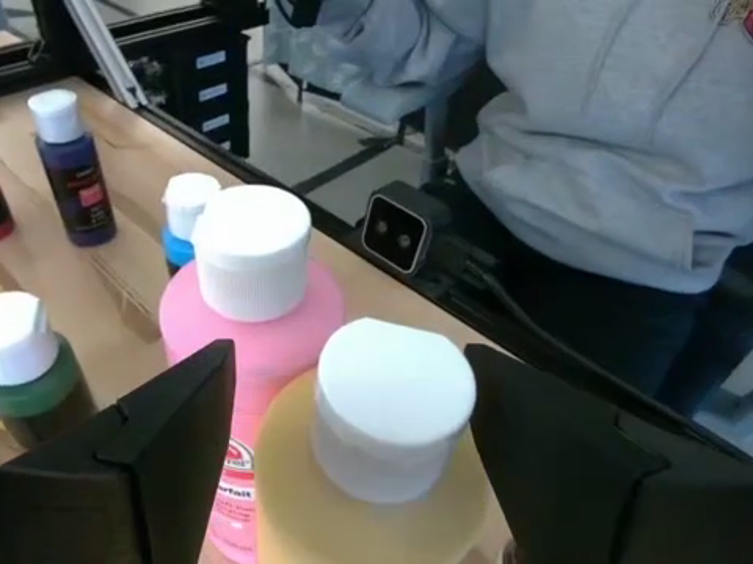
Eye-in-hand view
For someone standing behind the camera and facing the same way, is the tall pink paint bottle @ [253, 296] to their right or left of the white cap @ [7, 334]?
right
Which direction, right or left, do you sweep the white cap @ [7, 334] to get it farther from the gripper, as the camera sees it?
left
